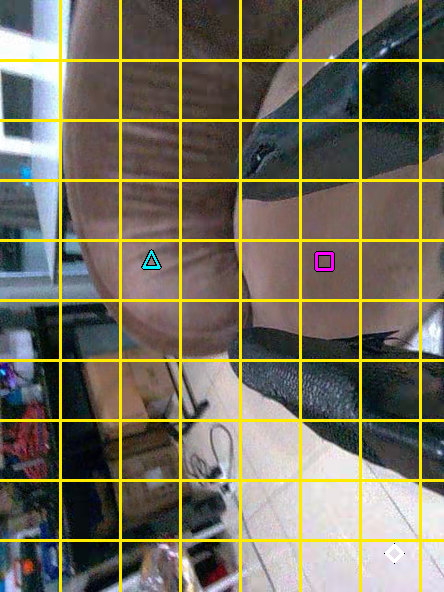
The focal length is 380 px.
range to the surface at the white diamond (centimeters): 104.2
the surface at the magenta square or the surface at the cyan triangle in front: surface at the magenta square
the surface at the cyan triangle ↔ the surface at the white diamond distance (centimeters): 104.1
